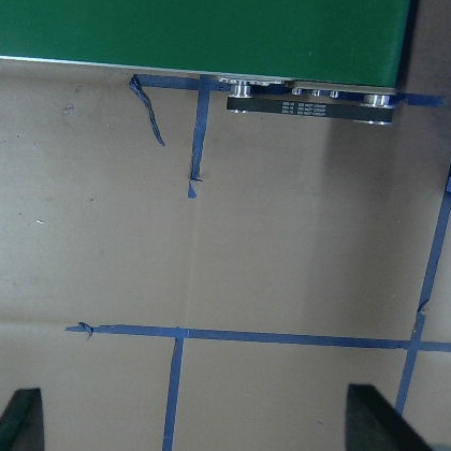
Before grasping the green conveyor belt at x=110, y=2, does the gripper need to go left? True or false? true
What vertical correction in the tool frame aligns the tool tip with the green conveyor belt at x=110, y=2? Roughly is fine. Reply in plain English. Should be 187 mm up.
Along the tool's pointing axis, how far past the tip is the green conveyor belt at x=110, y=2? Roughly is fine. Reply in plain English. 214 mm from the fingertips.
